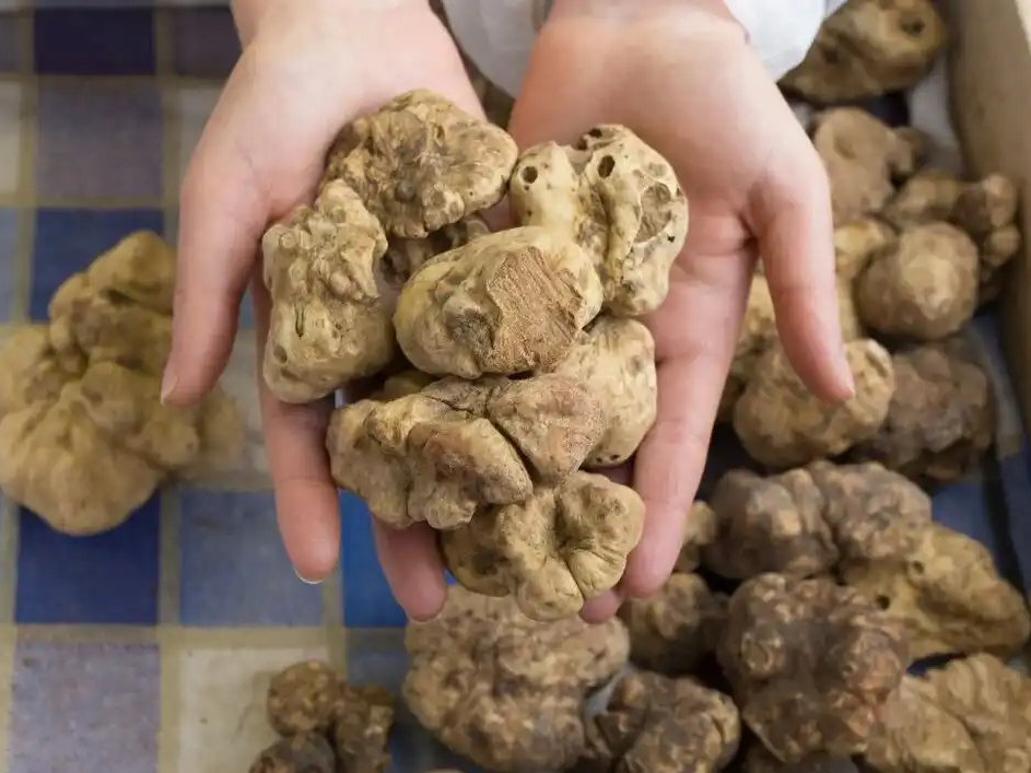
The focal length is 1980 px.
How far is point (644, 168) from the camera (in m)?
0.517
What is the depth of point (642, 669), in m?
0.618
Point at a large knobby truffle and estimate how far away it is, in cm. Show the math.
Position in the image: (102, 398)
Opposite edges: (73, 534), (137, 232)
Span in pixels = √((137 - 73)² + (534 - 232)²) = 309 px
Real span ≈ 9.8 cm
Distance = focal length · real span / span in pixels = 1980 · 9.8 / 309 = 62.8 cm
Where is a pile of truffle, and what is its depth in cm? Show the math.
Position in the image: (482, 339)
Opposite edges: (420, 91), (550, 618)
Span in pixels = √((550 - 420)² + (618 - 91)²) = 543 px
Real span ≈ 13.7 cm
Distance = focal length · real span / span in pixels = 1980 · 13.7 / 543 = 50.0 cm
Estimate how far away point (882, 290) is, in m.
0.637
